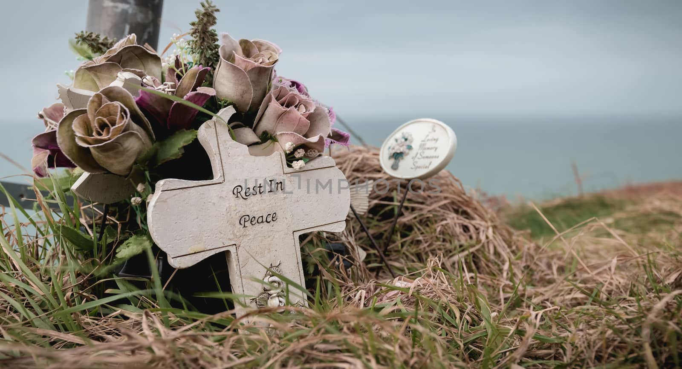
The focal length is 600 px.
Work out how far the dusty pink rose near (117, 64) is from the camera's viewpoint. 57.0 cm
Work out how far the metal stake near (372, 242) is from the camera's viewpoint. 70.9 cm
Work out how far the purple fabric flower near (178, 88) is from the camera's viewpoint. 54.7 cm
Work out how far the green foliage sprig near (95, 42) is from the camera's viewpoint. 65.1 cm
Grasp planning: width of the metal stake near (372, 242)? 0.5 cm
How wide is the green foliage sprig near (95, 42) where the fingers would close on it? 2.1 cm
